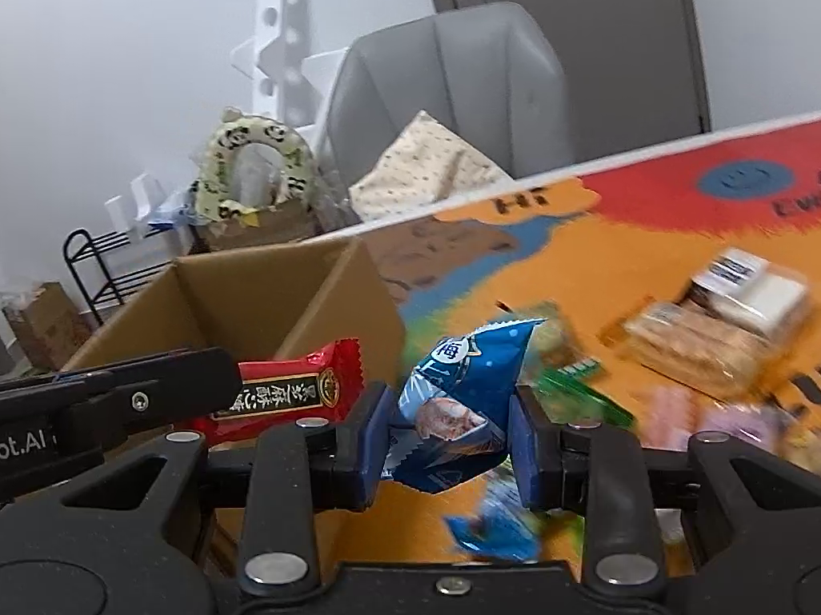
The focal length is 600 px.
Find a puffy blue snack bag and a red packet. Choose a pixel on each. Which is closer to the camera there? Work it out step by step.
Puffy blue snack bag: pixel (451, 434), depth: about 12.8 cm
Red packet: pixel (318, 384), depth: about 19.7 cm
Comparison: 12.8 < 19.7
Answer: puffy blue snack bag
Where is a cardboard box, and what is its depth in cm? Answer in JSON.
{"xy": [46, 323], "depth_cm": 212.1}
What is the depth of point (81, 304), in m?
2.288
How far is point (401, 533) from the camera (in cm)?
26.7
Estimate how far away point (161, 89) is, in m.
1.923
